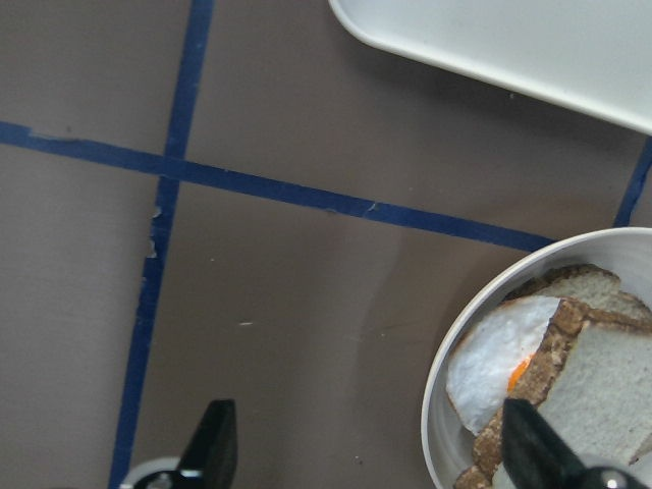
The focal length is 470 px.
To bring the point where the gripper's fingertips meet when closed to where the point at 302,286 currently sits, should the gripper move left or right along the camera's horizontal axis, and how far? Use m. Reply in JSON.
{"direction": "left", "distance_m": 0.026}

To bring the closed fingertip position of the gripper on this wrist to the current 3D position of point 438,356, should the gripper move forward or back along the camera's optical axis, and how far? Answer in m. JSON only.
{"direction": "forward", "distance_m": 0.067}

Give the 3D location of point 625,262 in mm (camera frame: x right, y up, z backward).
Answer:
(153, -10, -244)

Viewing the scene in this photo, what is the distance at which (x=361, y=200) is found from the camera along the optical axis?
22.9 centimetres

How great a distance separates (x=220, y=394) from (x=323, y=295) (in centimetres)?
7.6

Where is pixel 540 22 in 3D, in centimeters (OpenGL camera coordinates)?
(9.6, 10.1, -21.5)

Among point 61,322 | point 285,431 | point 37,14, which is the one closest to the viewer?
point 37,14

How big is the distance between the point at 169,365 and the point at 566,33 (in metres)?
0.25

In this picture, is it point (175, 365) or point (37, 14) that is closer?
point (37, 14)

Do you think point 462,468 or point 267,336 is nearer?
point 267,336

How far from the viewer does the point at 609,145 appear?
23.7cm

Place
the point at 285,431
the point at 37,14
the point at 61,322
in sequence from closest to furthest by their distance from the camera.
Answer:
1. the point at 37,14
2. the point at 61,322
3. the point at 285,431

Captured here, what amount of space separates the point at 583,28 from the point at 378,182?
0.12m

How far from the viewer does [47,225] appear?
21.3cm

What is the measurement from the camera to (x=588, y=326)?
0.687ft

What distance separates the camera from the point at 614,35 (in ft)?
0.73

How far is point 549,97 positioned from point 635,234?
78 millimetres

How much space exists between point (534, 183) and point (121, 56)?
20.1 cm

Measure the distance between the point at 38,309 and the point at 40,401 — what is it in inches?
1.99

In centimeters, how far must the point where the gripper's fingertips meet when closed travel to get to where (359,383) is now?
9.6

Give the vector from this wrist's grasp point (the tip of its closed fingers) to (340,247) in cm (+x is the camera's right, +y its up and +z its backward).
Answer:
(-0.7, 5.7, -7.3)

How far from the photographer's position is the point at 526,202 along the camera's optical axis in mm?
239

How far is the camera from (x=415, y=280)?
0.797ft

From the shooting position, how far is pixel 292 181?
222mm

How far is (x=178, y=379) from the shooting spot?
242 mm

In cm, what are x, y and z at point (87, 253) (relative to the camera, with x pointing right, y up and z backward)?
(-11.3, -0.4, -21.9)
